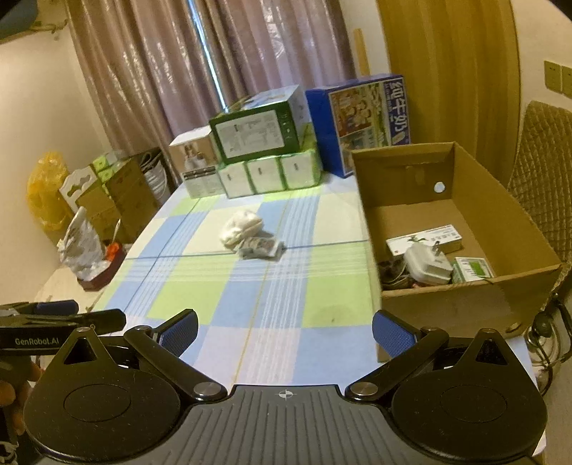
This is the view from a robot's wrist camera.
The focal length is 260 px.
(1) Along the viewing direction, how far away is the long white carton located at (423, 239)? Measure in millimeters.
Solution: 382 mm
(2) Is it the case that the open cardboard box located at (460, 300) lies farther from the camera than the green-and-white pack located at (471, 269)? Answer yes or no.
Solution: No
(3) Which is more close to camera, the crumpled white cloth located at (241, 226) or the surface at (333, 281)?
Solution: The surface at (333, 281)
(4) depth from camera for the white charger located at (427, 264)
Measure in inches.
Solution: 12.4 in
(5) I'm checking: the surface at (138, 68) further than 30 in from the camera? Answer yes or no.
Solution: Yes
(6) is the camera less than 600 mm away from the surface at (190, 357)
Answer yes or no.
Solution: Yes
